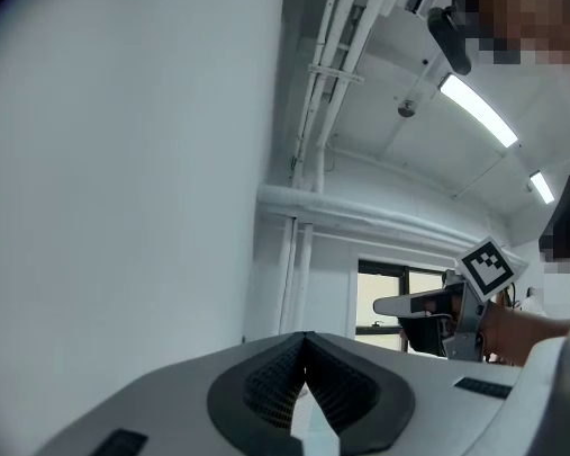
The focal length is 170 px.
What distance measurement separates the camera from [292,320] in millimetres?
1282

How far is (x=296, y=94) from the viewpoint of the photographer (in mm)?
1539

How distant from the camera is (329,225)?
62.07 inches

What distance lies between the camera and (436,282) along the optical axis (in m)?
1.887

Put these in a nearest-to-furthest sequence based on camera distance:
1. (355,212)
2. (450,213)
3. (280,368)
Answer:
(280,368), (355,212), (450,213)

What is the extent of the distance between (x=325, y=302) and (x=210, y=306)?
1137 mm

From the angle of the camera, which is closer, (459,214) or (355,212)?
(355,212)

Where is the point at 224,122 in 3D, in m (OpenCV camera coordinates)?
(-0.224, -0.385, 0.566)

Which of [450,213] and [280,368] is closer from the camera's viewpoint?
[280,368]

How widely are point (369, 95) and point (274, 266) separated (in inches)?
82.86

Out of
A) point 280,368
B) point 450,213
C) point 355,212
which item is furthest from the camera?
point 450,213

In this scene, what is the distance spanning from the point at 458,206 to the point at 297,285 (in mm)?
3123

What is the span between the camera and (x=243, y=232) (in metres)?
1.129

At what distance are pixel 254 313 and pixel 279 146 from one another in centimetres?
182.4

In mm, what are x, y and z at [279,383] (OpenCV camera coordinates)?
(-5, 79, 66)

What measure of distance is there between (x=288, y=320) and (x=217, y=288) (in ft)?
2.645

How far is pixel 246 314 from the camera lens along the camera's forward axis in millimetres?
1390

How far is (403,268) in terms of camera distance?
1.869 metres

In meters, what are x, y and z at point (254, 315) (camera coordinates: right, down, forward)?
(-0.284, 0.775, 1.388)

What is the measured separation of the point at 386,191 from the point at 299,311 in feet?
5.886

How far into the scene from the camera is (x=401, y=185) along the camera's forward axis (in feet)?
6.742

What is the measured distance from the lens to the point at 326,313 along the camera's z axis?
1.443m
